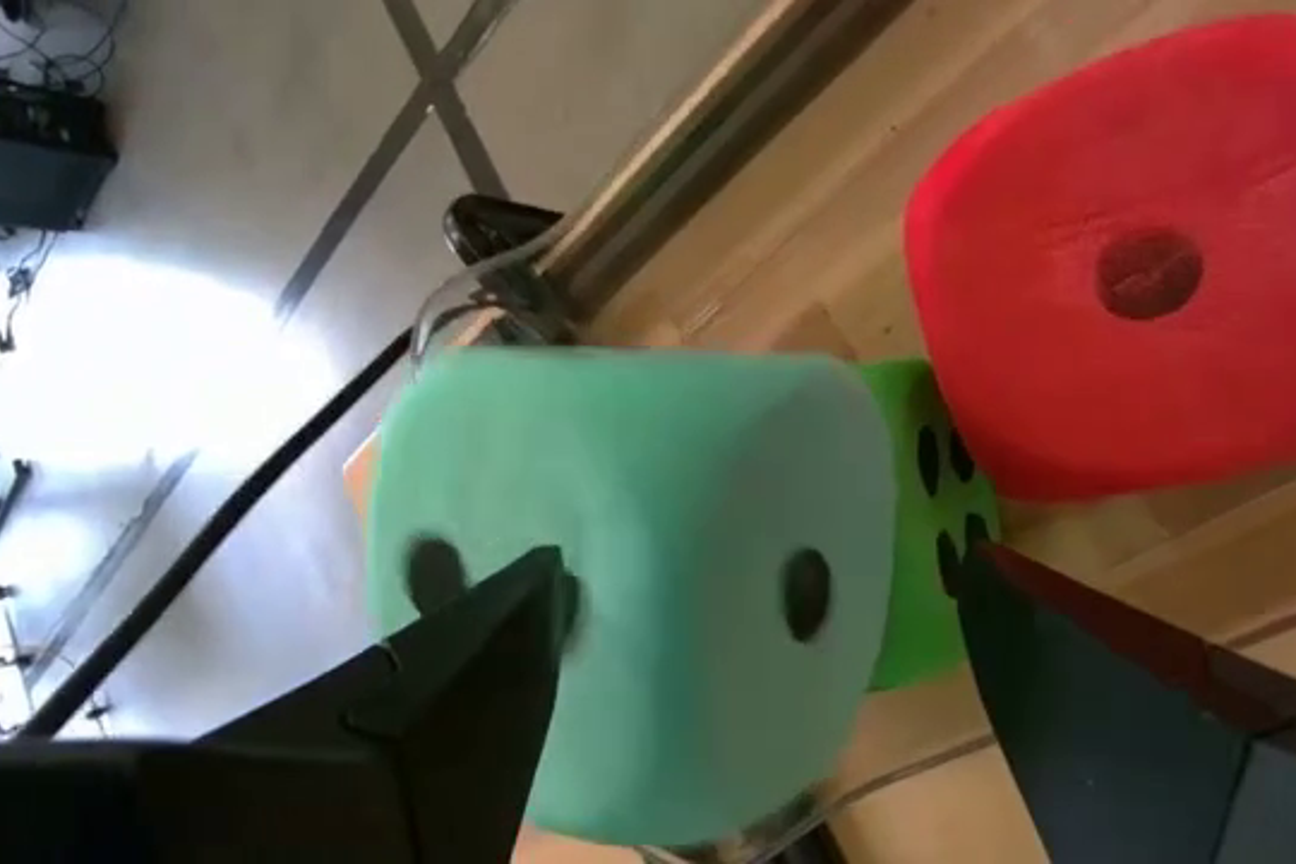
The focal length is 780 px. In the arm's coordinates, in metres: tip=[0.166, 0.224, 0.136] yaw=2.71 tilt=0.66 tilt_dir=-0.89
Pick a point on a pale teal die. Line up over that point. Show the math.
Pale teal die: pixel (639, 553)
Spot straight below the gripper: (894, 521)
Gap right in the image ≈ -0.016 m
Gap up in the image ≈ 0.002 m
Image right, in the arm's axes = (cos(yaw), sin(yaw)) = (cos(2.71), sin(2.71)) = (-0.908, 0.418)
Image up, in the arm's axes = (-sin(yaw), cos(yaw)) = (-0.418, -0.908)
Move = gap right * image right + gap up * image up = -0.016 * (-0.908, 0.418) + 0.002 * (-0.418, -0.908) = (0.014, -0.009) m
New position = tip + move = (0.166, 0.224) + (0.014, -0.009) = (0.180, 0.215) m
Distance to move = sqrt(0.014^2 + (-0.009)^2) = 0.017 m
Lined up already (within 0.02 m)? 0.017 < 0.02, so yes
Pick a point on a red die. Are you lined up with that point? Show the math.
Red die: pixel (1182, 265)
Spot straight below the gripper: (894, 521)
Gap right in the image ≈ 0.044 m
Gap up in the image ≈ 0.047 m
Image right, in the arm's axes = (cos(yaw), sin(yaw)) = (cos(2.71), sin(2.71)) = (-0.908, 0.418)
Image up, in the arm's axes = (-sin(yaw), cos(yaw)) = (-0.418, -0.908)
Move = gap right * image right + gap up * image up = 0.044 * (-0.908, 0.418) + 0.047 * (-0.418, -0.908) = (-0.060, -0.024) m
New position = tip + move = (0.166, 0.224) + (-0.060, -0.024) = (0.106, 0.200) m
Distance to move = sqrt((-0.060)^2 + (-0.024)^2) = 0.065 m
Lined up (within 0.02 m)? 0.065 >= 0.02, so no
